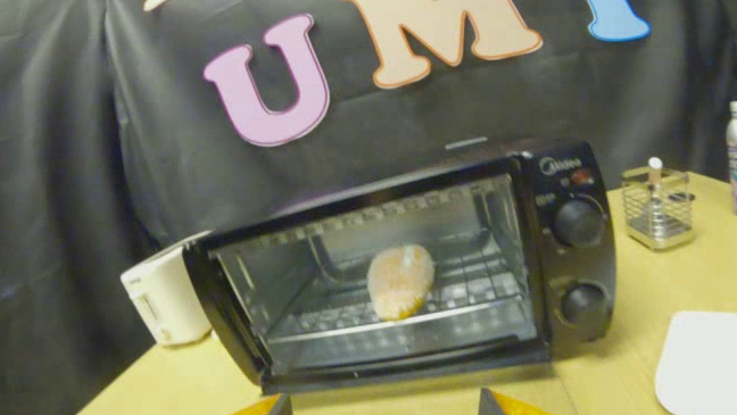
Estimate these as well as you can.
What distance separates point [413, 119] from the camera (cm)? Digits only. 71.9
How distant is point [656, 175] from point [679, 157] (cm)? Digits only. 44.2
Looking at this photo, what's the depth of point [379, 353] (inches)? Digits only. 12.3
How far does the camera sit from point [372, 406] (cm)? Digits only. 27.5
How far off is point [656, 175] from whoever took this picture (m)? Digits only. 0.336
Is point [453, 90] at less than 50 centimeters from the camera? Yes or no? No.
